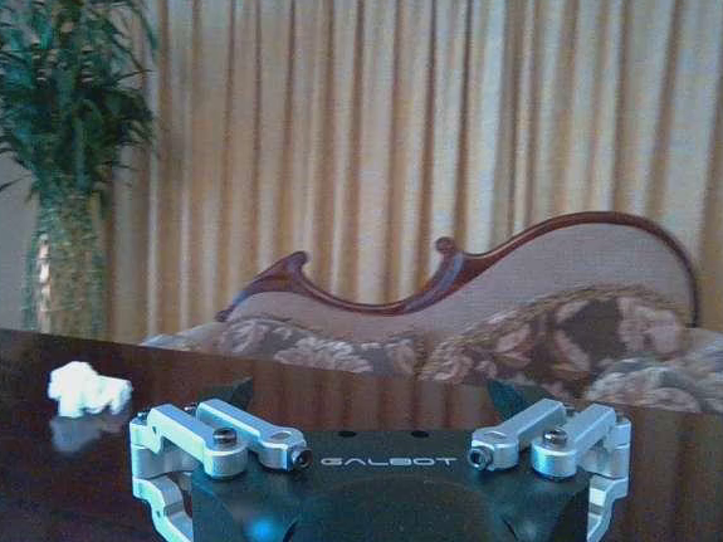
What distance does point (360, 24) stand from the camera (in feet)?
7.610

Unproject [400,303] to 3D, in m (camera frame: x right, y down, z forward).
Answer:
(0.144, 0.121, 1.836)

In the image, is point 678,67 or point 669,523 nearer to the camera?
point 669,523

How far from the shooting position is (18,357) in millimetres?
644

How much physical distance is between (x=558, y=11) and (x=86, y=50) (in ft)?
6.604

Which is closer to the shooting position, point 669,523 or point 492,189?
point 669,523

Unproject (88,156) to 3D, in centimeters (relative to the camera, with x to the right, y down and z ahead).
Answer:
(-109.6, -46.0, 193.8)

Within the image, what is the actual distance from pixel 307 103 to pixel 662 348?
6.027 feet

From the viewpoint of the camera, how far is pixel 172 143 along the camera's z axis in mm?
2601

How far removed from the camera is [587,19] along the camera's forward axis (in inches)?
83.34

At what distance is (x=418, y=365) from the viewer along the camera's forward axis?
161.3cm

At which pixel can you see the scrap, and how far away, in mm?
[86,389], 474 mm

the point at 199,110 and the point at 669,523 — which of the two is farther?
the point at 199,110

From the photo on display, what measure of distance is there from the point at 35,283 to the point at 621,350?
7.315 ft

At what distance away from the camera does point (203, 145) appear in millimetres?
2562

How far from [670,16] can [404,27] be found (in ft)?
3.595

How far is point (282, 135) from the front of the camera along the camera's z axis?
2457 mm

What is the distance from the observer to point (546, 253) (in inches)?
65.39
